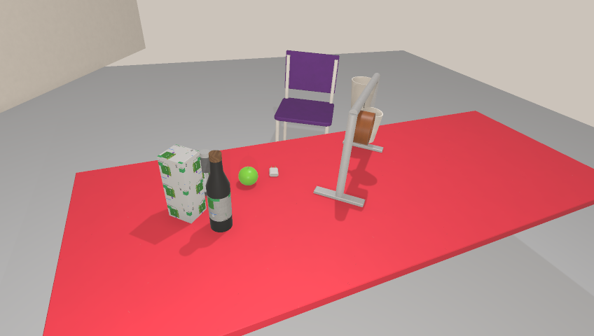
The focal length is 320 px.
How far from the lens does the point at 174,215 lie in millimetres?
901

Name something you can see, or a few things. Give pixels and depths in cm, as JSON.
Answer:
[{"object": "bottle", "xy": [218, 194], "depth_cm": 79.8}, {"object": "box", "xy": [183, 182], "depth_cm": 81.2}]

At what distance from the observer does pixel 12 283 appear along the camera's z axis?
165.8 centimetres

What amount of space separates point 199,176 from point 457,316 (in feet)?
5.046

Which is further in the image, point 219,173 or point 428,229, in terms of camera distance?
point 428,229

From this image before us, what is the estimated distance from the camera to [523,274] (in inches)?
75.54

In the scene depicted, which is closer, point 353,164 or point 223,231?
point 223,231

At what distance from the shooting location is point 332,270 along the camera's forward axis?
0.788 m

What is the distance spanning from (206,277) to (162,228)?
21.4cm

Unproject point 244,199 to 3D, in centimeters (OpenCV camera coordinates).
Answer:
(-16.1, 9.7, 98.7)

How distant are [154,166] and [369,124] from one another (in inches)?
28.62

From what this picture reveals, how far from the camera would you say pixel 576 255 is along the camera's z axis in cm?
206.9

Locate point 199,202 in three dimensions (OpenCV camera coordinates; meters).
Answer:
(-0.270, 0.096, 0.901)

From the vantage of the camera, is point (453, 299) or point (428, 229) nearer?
point (428, 229)

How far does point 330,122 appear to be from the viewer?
241.9 cm

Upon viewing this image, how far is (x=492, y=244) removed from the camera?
2105mm

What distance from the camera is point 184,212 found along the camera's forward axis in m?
0.875

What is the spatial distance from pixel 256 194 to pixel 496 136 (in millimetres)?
1145
